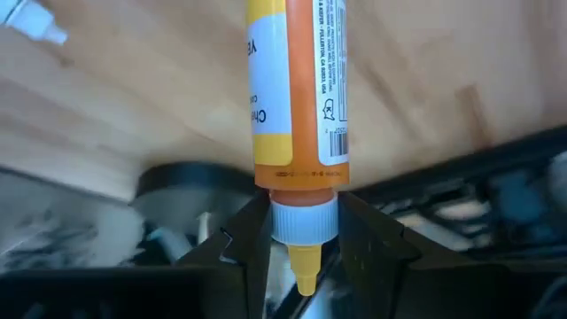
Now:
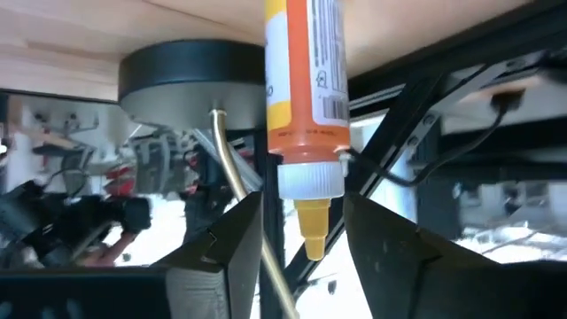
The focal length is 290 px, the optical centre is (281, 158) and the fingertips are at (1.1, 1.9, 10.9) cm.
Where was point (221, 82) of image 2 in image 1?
[215, 189]
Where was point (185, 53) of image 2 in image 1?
[191, 172]
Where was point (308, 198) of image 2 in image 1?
[304, 244]
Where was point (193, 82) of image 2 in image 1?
[195, 188]
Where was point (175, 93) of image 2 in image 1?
[177, 194]
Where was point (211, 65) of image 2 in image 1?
[209, 178]
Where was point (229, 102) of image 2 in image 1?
[218, 206]
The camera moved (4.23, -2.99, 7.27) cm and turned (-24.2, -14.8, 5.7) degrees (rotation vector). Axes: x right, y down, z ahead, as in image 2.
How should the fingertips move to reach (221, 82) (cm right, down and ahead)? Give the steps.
Same point in image 1: (215, 189)
Lens distortion: small
Without the rotation = (215, 189) rotated by (24.2, 14.8, -5.7) degrees = (288, 66)
Disparity in x = 288 - 221 = 67 px
Pixels from centre = 288 - 281 = 7 px
Depth = (focal length × move right - pixels from centre × move ahead) / disparity = (290 × 4.23 - 7 × 7.27) / 67 = (1226.7 - 50.89) / 67 = 1175.81 / 67 = 17.5 cm
Right of the camera = (x - centre x) × depth / focal length = (221 - 281) × 17.5 / 290 = -3.6 cm
Down from the camera = (y - centre y) × depth / focal length = (82 - 158) × 17.5 / 290 = -4.6 cm
Offset = (right, down, depth) - fingertips = (-3.6, -4.6, 17.5) - (1.1, 1.9, 10.9) = (-4.7, -6.5, 6.6) cm
Between the fingers? no
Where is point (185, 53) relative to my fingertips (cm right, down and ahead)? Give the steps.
Same point in image 1: (191, 172)
Lens distortion: small
Without the rotation = (191, 172) rotated by (24.2, 14.8, -5.7) degrees = (262, 52)
Disparity in x = 262 - 185 = 77 px
Pixels from centre = 262 - 281 = -19 px
Depth = (focal length × move right - pixels from centre × move ahead) / disparity = (290 × 4.23 - (-19) × 7.27) / 77 = (1226.7 - (-138.13)) / 77 = 1364.83 / 77 = 17.7 cm
Right of the camera = (x - centre x) × depth / focal length = (185 - 281) × 17.7 / 290 = -5.9 cm
Down from the camera = (y - centre y) × depth / focal length = (53 - 158) × 17.7 / 290 = -6.4 cm
Offset = (right, down, depth) - fingertips = (-5.9, -6.4, 17.7) - (1.1, 1.9, 10.9) = (-7.0, -8.3, 6.8) cm
Between the fingers? no
